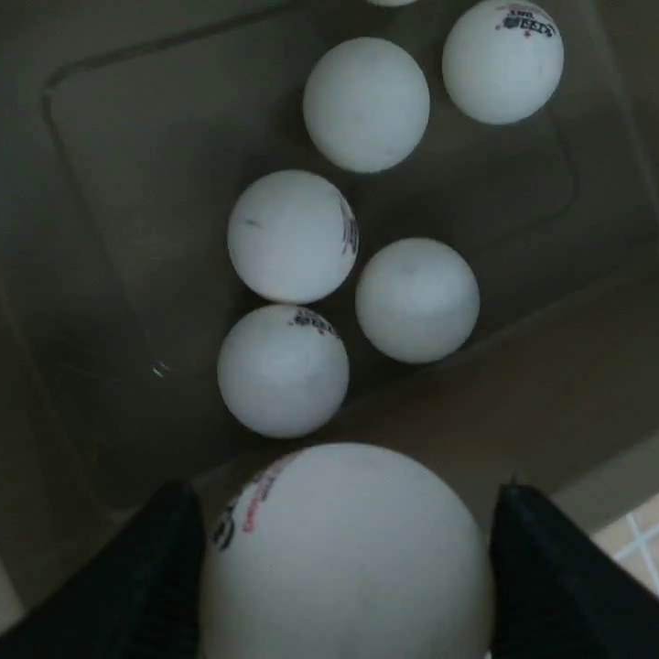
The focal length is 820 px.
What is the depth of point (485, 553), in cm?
11.2
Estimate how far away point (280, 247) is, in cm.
24.0
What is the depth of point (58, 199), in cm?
25.0
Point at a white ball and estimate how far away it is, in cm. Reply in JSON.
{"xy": [348, 568], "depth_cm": 9.8}
